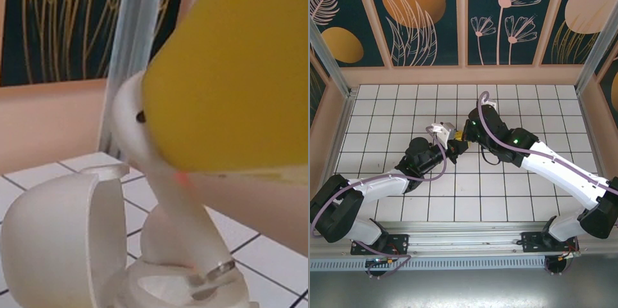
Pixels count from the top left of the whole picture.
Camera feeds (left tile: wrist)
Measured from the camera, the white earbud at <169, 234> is 7 centimetres away.
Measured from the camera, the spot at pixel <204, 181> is 78 centimetres away.
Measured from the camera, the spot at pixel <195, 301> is 7 centimetres away.
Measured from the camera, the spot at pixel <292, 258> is 63 centimetres away.
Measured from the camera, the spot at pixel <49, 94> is 73 centimetres away.
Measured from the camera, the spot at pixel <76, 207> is 7 centimetres away.
